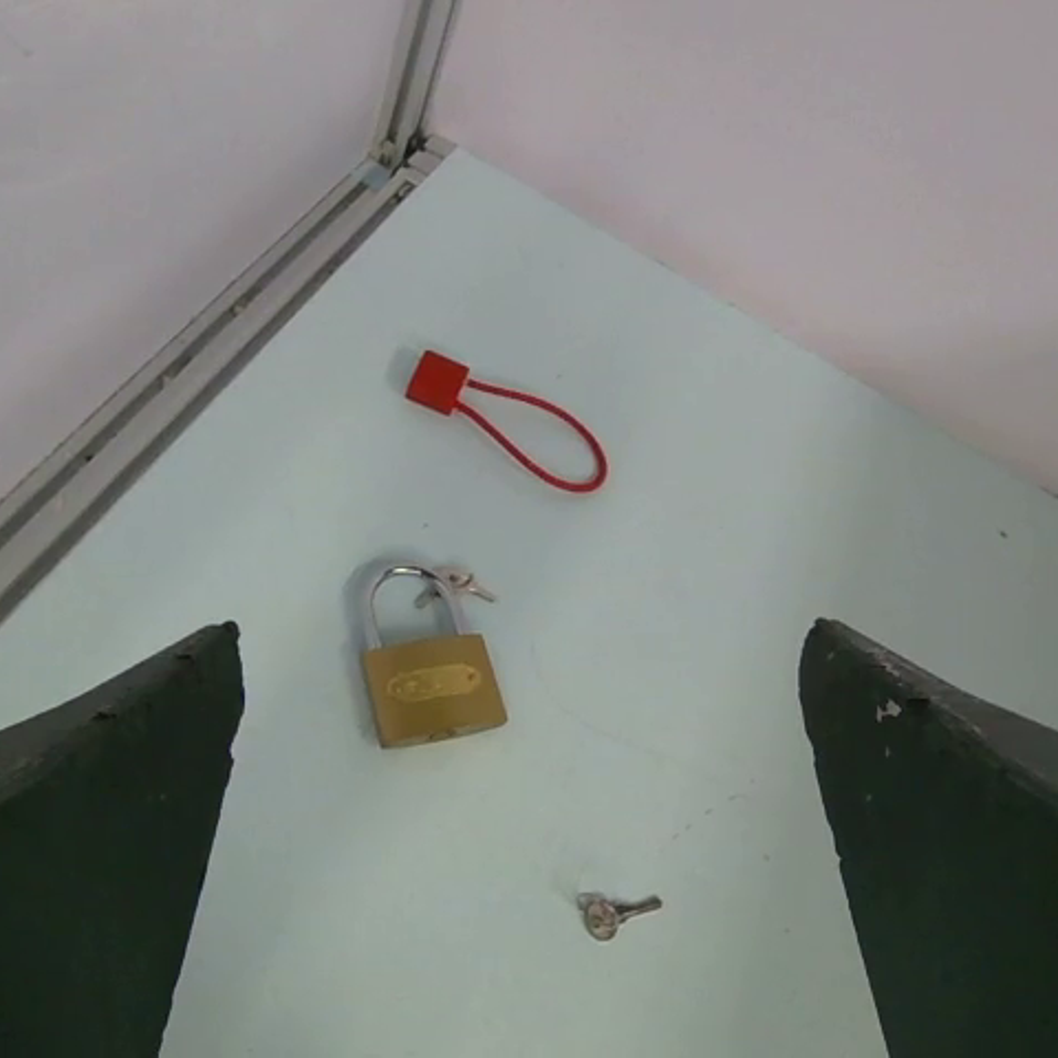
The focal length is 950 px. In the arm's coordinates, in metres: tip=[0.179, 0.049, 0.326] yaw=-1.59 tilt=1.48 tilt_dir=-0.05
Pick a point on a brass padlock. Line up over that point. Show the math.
Brass padlock: pixel (435, 693)
Spot straight below the gripper: (290, 985)
Gap right in the image ~ 0.051 m
Gap up in the image ~ 0.134 m
Image right, in the arm's axes = (cos(yaw), sin(yaw)) = (cos(-1.59), sin(-1.59)) = (-0.019, -1.000)
Image up, in the arm's axes = (-sin(yaw), cos(yaw)) = (1.000, -0.019)
Move = gap right * image right + gap up * image up = 0.051 * (-0.019, -1.000) + 0.134 * (1.000, -0.019) = (0.133, -0.054) m
Target = tip + move = (0.179, 0.049) + (0.133, -0.054) = (0.312, -0.005) m
Distance to move = sqrt(0.133**2 + (-0.054)**2) = 0.144 m
Already lined up (within 0.02 m)? 0.144 >= 0.02, so no
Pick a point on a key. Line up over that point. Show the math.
Key: pixel (602, 913)
Spot straight below the gripper: (290, 985)
Gap right in the image ~ 0.145 m
Gap up in the image ~ 0.039 m
Image right, in the arm's axes = (cos(yaw), sin(yaw)) = (cos(-1.59), sin(-1.59)) = (-0.019, -1.000)
Image up, in the arm's axes = (-sin(yaw), cos(yaw)) = (1.000, -0.019)
Move = gap right * image right + gap up * image up = 0.145 * (-0.019, -1.000) + 0.039 * (1.000, -0.019) = (0.036, -0.146) m
Target = tip + move = (0.179, 0.049) + (0.036, -0.146) = (0.215, -0.097) m
Distance to move = sqrt(0.036**2 + (-0.146)**2) = 0.150 m
Already lined up (within 0.02 m)? 0.150 >= 0.02, so no
